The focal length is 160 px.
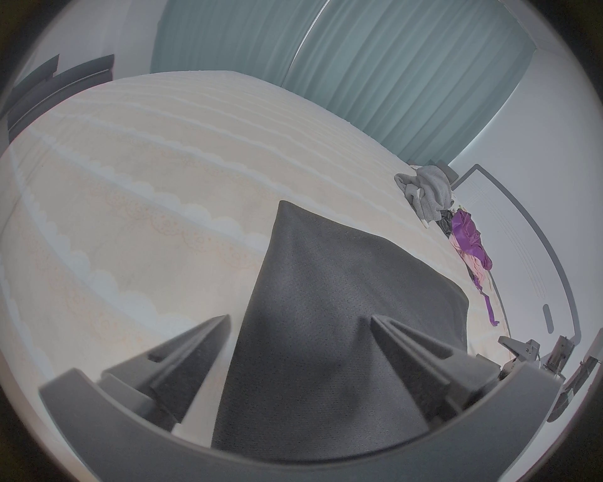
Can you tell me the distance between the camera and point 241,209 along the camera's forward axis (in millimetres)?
134

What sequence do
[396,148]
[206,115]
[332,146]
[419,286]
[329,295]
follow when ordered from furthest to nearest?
[396,148], [332,146], [206,115], [419,286], [329,295]

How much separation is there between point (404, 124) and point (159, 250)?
1.71m

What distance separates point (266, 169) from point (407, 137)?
162.7 cm

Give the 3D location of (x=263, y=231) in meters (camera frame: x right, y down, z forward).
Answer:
(-0.031, -0.009, 0.132)

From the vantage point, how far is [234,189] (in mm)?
142

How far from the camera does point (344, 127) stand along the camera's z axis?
0.64 meters

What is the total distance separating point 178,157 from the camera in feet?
0.44

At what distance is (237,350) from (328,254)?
10.0 centimetres

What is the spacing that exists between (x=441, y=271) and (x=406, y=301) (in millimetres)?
204

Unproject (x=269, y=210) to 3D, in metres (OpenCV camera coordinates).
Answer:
(-0.029, -0.029, 0.147)

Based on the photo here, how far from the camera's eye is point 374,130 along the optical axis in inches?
45.86

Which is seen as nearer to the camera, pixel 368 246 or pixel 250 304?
pixel 250 304

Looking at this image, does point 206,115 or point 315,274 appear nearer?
point 315,274

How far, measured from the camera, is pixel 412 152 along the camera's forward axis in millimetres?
1240

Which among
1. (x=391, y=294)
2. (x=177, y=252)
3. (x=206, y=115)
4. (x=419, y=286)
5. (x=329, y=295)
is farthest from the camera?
(x=206, y=115)

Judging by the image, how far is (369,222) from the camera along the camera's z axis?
216 millimetres

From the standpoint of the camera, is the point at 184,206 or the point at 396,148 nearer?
the point at 184,206

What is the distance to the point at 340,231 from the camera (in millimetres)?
166

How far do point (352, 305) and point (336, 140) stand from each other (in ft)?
1.45

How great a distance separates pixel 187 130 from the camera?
0.16m

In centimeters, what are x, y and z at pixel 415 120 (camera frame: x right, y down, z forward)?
(97.2, -103.2, 100.8)

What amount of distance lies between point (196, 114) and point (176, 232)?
24.0 centimetres
